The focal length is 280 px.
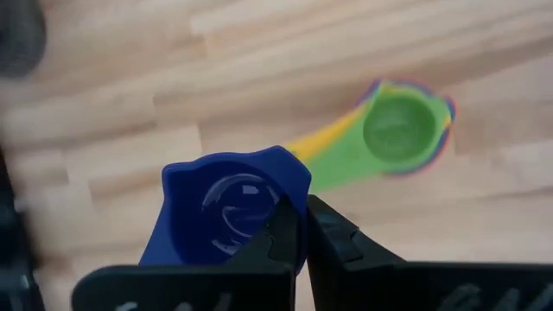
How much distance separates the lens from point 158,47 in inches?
13.18

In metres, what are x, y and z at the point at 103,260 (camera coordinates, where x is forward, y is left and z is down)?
(0.390, 0.240, 0.145)

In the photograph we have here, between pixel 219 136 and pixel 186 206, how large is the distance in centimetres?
22.4

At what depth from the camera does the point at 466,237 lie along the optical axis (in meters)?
0.283

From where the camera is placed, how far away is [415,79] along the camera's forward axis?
0.277m

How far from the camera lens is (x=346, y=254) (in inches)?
2.49

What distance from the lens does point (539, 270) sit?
0.118ft

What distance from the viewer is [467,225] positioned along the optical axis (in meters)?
0.281

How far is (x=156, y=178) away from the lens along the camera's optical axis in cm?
35.6

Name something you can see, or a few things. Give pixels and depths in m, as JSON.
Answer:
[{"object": "dark blue measuring cup", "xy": [226, 209], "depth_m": 0.118}]

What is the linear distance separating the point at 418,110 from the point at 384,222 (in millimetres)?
134

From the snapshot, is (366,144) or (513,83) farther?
(513,83)

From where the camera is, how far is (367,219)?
11.92 inches

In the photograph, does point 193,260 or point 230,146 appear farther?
point 230,146

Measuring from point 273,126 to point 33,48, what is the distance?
0.328 meters

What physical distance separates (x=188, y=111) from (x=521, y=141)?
0.347m

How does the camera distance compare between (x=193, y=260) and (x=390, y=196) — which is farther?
(x=390, y=196)

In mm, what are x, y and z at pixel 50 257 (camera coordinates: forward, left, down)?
(412, 332, 150)
